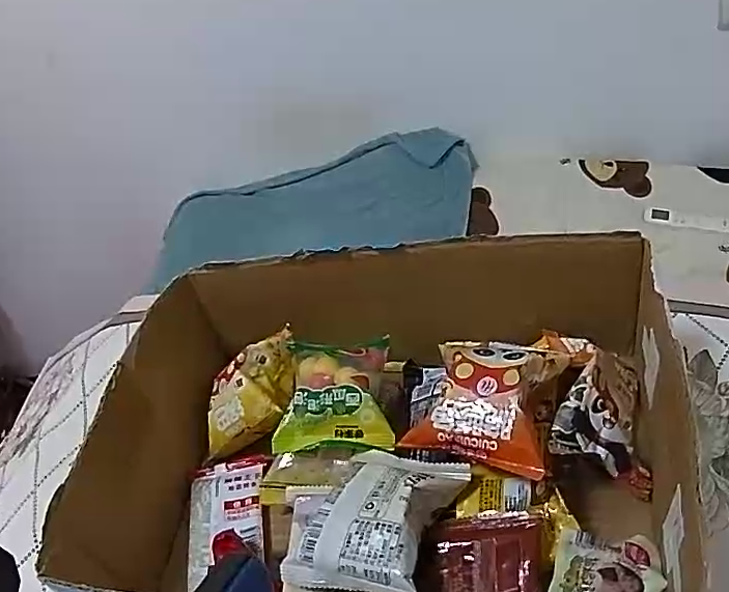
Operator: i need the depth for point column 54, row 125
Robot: ~142.0 centimeters.
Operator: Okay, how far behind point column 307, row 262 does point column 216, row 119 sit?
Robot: ~88.5 centimeters.
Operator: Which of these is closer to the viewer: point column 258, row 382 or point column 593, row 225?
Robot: Point column 258, row 382.
